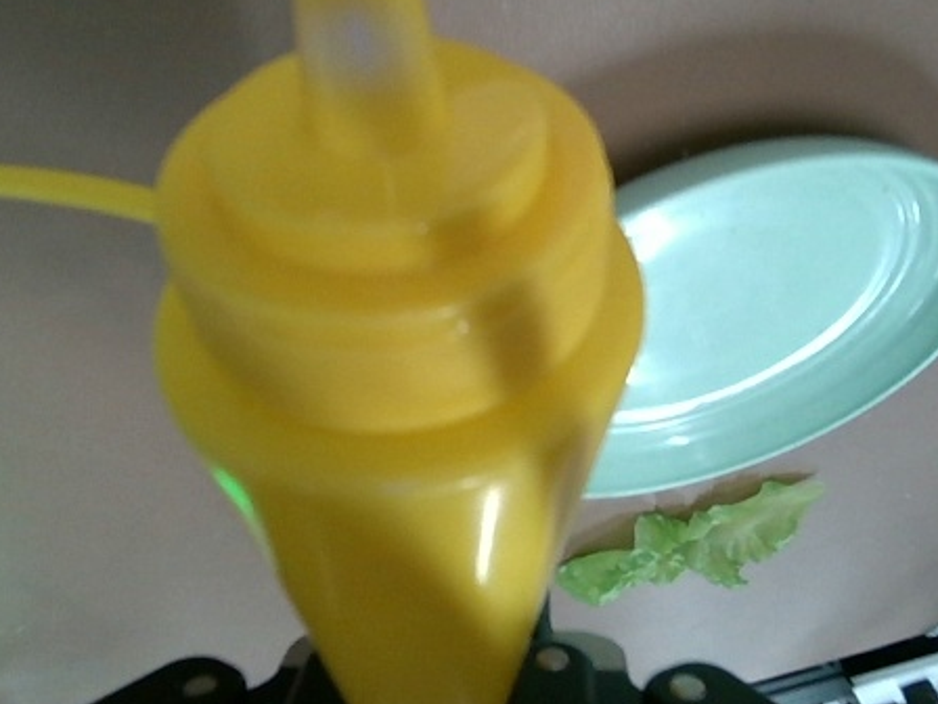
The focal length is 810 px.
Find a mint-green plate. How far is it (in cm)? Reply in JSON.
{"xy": [802, 315], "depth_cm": 31.4}
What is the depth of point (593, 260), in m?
0.076
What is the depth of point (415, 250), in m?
0.065
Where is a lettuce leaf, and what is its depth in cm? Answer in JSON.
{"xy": [687, 545], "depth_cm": 49.6}
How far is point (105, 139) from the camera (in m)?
0.187
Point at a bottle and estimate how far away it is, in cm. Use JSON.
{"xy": [400, 430], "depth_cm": 6.9}
